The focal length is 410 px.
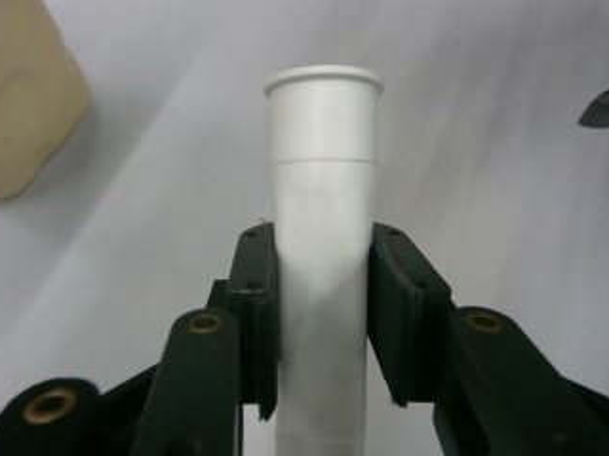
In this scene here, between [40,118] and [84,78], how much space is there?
37 mm

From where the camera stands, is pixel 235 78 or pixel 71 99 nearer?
pixel 71 99

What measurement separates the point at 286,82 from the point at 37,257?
168 millimetres

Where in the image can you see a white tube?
(324, 236)

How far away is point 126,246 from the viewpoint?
0.198m

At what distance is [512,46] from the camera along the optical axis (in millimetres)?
263

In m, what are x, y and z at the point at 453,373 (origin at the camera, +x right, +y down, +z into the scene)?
(0.025, 0.025, 0.071)

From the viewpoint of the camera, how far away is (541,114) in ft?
0.816

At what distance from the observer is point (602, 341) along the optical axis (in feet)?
0.685

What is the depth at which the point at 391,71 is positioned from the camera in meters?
0.248

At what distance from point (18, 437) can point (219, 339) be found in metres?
0.029

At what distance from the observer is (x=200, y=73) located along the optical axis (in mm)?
234

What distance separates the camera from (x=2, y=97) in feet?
0.509

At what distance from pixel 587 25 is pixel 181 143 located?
10.58 inches

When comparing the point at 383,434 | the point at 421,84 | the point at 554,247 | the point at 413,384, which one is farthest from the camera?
the point at 421,84

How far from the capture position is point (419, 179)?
22.6 cm

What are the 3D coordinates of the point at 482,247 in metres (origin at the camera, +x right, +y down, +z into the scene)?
(0.092, 0.010, 0.218)

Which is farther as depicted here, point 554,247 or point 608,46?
point 608,46
